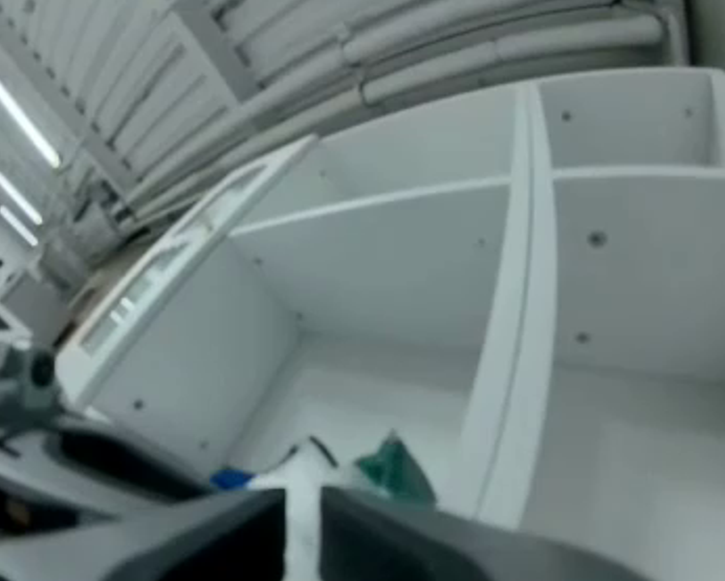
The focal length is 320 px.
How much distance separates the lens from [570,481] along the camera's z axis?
27.3cm

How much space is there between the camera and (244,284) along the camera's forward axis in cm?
47.9

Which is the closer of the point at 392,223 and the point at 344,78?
the point at 392,223

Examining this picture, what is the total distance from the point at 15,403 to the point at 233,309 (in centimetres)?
37.7

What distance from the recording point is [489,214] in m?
0.27

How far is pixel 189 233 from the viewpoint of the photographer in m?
0.51

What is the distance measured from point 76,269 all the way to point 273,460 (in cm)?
346.6

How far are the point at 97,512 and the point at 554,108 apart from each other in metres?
0.62

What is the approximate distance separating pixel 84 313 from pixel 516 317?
2837mm

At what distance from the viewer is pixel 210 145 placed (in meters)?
1.60

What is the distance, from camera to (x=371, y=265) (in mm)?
383

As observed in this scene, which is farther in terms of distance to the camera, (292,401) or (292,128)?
(292,128)

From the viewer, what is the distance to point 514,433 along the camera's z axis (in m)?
0.12

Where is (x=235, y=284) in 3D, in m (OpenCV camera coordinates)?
(-0.194, -0.013, 0.465)

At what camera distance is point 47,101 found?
189.1 centimetres

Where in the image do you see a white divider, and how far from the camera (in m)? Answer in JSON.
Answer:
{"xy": [514, 330], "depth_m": 0.154}

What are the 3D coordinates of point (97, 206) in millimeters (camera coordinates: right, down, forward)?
(-2778, -1008, 2680)

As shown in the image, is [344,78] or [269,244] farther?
[344,78]
